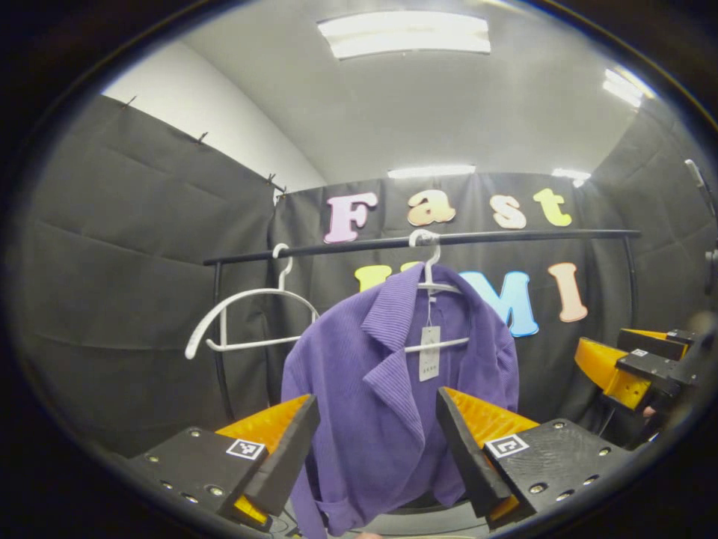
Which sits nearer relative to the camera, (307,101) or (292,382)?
(292,382)

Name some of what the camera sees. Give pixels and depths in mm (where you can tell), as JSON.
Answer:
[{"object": "black rail", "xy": [369, 245], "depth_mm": 395}, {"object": "bare hanger", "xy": [242, 314]}, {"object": "purple jacket", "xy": [399, 389], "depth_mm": 205}]

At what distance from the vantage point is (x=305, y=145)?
8.147 feet

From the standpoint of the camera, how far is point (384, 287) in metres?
0.295

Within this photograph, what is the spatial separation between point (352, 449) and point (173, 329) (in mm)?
896

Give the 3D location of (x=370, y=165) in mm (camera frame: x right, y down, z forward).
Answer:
(139, -1533, 2848)

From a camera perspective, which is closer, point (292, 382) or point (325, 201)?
point (292, 382)

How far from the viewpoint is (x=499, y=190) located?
1.050 metres

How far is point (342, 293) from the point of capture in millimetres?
1072

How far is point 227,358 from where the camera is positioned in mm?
874

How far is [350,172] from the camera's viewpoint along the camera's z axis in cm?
301.6

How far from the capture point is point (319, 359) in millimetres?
244

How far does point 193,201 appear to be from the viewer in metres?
0.914

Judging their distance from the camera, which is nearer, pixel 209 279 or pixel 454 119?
pixel 209 279

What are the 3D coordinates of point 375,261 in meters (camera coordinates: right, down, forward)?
(0.073, -0.041, 1.092)

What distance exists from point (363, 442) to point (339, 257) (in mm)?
980

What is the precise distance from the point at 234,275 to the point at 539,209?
61.84 inches

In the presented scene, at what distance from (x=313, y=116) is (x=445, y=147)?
152.7 centimetres
